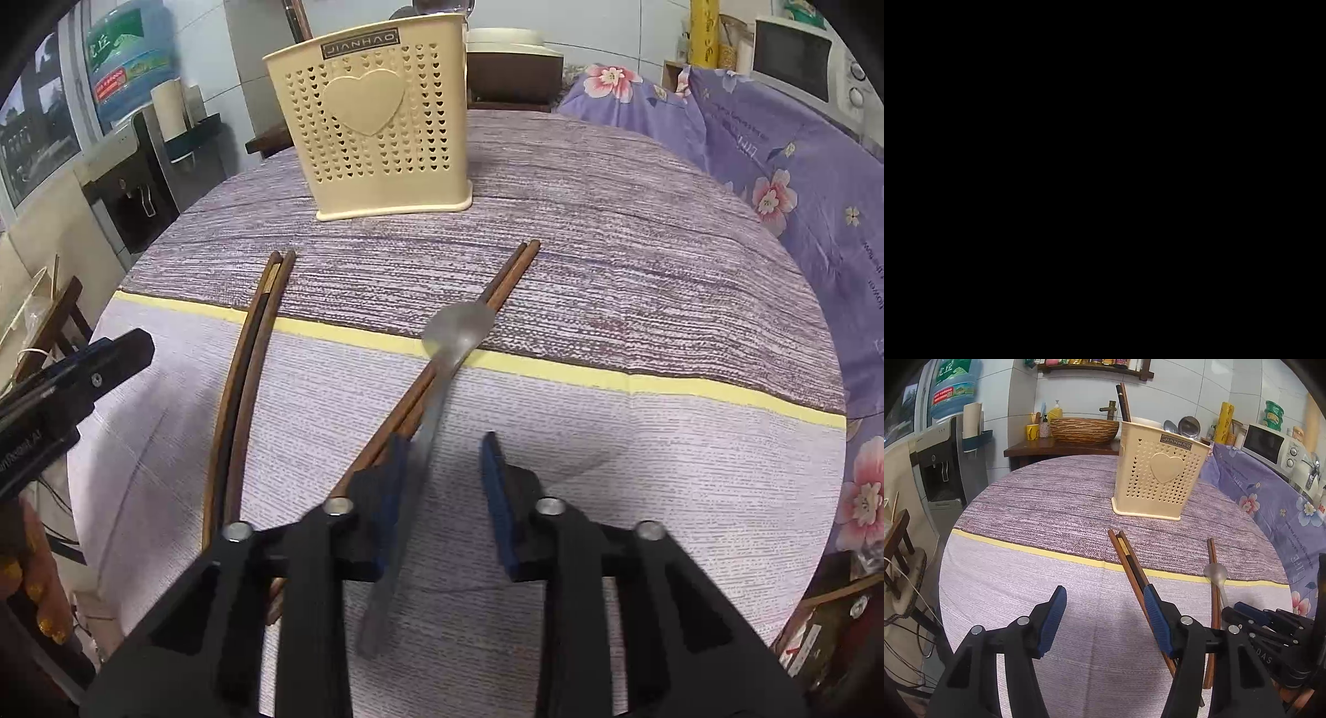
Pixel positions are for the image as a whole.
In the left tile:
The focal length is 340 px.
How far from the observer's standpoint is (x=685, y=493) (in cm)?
10.4

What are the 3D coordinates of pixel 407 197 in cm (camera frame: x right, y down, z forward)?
(-2.8, -12.4, 24.5)

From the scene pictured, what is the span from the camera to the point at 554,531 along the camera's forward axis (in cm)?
6.8

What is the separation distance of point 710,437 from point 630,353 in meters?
0.059

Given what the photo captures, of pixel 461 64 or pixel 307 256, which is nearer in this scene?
pixel 461 64

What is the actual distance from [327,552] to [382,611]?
0.058m

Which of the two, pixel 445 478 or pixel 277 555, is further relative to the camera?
pixel 445 478

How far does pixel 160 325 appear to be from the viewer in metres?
0.206

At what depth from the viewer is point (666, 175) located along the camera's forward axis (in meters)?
0.291

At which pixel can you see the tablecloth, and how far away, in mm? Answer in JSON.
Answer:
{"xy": [608, 309], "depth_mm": 170}

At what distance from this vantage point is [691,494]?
0.103 meters

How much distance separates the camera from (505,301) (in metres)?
0.181

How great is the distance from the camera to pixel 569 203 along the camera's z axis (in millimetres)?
246

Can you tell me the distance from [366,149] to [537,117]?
0.395 meters

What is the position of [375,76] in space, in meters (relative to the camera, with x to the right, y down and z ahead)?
(-0.044, -0.183, 0.163)

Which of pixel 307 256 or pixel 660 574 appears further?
pixel 307 256

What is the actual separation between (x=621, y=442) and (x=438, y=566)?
87mm

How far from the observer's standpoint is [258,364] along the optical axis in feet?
0.543
